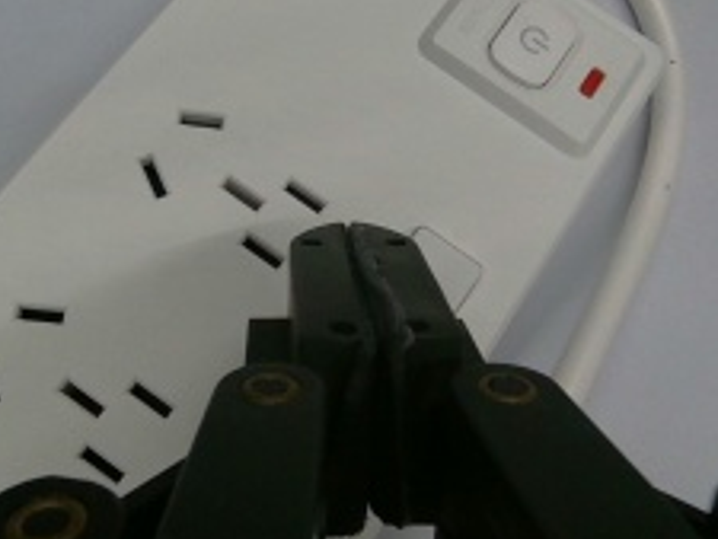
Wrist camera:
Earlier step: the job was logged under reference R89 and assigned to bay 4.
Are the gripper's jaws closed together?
Yes, the jaws are closed together.
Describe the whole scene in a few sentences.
A white power strip with dark socket slots lies at an angle on a pale surface, with a white cable curving along its right side. A power button and a small red indicator sit in a raised panel near the top. A black gripper with its jaws closed reaches in from the bottom of the view.
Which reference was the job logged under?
Reference R89
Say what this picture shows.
The picture shows a black robotic gripper over a white power strip on a pale surface.
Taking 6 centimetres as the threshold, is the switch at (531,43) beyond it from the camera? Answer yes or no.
Yes
